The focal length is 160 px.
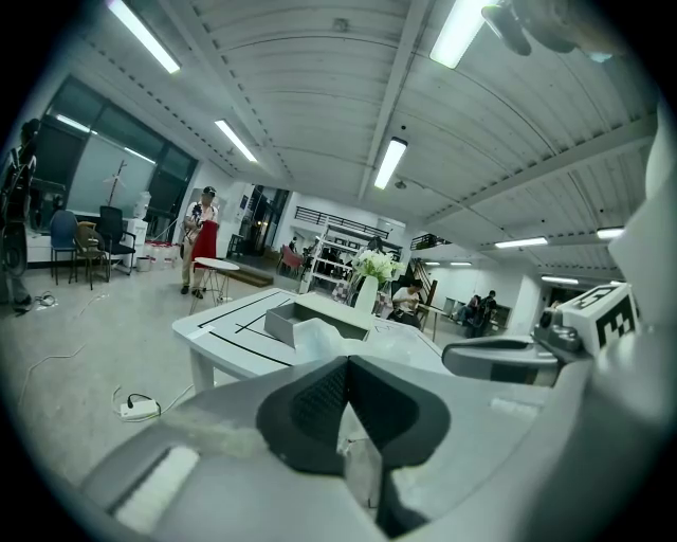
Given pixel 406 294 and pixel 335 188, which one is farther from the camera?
pixel 335 188

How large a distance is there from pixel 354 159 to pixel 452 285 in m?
5.084

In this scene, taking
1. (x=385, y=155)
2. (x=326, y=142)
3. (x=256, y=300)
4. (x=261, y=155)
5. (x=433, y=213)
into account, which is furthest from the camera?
(x=433, y=213)

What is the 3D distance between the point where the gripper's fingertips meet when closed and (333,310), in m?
0.384

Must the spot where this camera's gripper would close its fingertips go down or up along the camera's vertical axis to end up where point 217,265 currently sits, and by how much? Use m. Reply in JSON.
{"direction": "up", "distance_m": 0.147}

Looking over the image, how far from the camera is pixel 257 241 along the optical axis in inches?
183.39

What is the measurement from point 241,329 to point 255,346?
0.076 m

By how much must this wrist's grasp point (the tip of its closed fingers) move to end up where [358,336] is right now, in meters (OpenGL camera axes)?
(0.041, -0.121, -0.318)

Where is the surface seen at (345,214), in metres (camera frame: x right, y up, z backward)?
(0.154, 1.885, -4.858)

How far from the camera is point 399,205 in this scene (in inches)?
144.38

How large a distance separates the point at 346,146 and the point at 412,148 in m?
1.010

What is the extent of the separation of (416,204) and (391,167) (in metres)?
1.770

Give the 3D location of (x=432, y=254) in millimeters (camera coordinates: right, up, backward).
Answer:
(3159, 665, -5040)

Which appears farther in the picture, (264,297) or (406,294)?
(406,294)

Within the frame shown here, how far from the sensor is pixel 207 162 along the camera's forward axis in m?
2.689

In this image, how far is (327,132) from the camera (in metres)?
1.903

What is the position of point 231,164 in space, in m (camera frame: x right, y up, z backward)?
(-2.936, 2.938, -3.283)

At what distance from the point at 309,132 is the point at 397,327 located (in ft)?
9.314

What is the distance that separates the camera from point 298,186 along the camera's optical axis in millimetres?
3780

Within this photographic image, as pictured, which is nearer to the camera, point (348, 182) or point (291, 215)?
point (348, 182)

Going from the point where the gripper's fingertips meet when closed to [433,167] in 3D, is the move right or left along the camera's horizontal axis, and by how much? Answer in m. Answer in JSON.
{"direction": "right", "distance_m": 1.423}

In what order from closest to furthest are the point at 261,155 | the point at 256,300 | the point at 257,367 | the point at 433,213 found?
the point at 257,367 → the point at 256,300 → the point at 261,155 → the point at 433,213

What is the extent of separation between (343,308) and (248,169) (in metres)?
4.910

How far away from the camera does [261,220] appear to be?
182.76 inches

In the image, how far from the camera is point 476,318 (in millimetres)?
3651

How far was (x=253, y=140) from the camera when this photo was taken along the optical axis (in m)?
2.225

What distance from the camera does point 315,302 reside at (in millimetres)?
525
